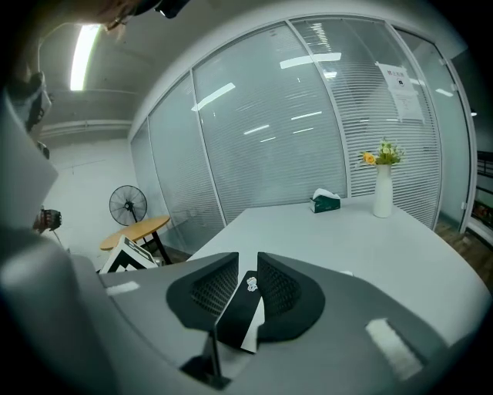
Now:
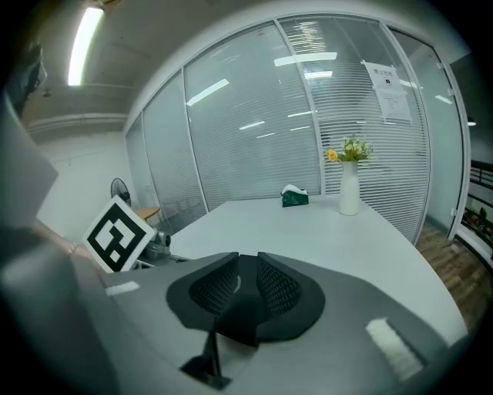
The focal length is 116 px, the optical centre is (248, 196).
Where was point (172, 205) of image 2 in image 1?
[182, 213]
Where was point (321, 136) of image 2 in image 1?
[345, 138]
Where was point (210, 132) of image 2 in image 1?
[225, 134]
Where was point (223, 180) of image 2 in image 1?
[241, 186]
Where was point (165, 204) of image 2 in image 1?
[175, 212]
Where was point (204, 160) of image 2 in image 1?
[218, 165]
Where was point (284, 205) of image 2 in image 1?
[316, 211]
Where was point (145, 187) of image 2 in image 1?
[153, 194]
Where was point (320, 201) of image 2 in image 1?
[351, 205]
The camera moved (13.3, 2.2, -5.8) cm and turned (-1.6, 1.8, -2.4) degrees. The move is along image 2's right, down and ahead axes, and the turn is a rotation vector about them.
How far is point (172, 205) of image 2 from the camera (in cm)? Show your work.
In image 1: (182, 213)
Lens distortion: too large to triangulate
Depth by eye ≈ 143.7 cm
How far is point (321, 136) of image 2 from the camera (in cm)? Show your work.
In image 1: (345, 138)
Lens distortion: too large to triangulate
Depth by eye ≈ 63.0 cm
